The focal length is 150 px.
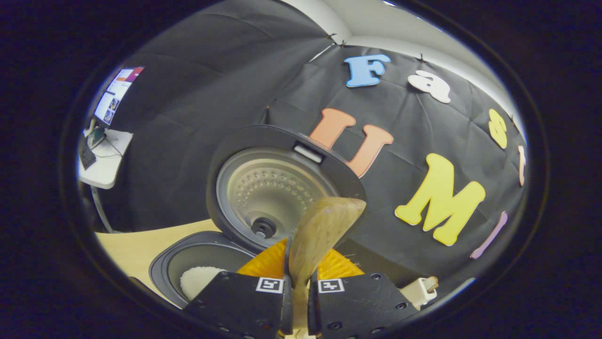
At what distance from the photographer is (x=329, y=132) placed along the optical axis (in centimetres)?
62.2

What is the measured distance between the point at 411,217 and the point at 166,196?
44.48 inches

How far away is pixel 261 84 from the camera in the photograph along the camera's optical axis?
0.581 metres

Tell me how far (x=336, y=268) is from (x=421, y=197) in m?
0.544

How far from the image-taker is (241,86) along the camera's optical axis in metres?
0.532

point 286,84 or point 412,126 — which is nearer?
point 412,126

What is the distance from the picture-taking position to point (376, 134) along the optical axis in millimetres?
534

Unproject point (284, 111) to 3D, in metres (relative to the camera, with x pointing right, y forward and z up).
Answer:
(-0.066, 0.696, 0.406)

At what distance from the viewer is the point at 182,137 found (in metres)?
0.538

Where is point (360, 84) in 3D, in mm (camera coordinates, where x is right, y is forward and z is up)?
(300, 561, 539)

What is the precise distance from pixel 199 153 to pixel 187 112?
24.1 centimetres

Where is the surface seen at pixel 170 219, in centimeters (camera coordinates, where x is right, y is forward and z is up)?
(-76.6, 66.9, -24.2)

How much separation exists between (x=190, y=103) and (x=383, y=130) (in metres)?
0.832

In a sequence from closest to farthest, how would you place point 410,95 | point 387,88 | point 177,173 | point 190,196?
point 410,95 < point 387,88 < point 177,173 < point 190,196

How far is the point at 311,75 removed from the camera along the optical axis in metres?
0.644

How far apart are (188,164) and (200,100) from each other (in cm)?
35.5

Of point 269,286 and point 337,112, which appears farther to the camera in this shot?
point 337,112

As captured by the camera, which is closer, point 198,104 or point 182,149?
point 198,104

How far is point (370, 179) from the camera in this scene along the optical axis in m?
0.534

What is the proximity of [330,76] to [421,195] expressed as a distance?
2.493 feet

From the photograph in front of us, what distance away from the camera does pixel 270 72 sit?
553 millimetres

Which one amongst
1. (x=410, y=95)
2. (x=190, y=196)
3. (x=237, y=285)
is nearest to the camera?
(x=237, y=285)

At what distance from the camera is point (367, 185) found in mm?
537
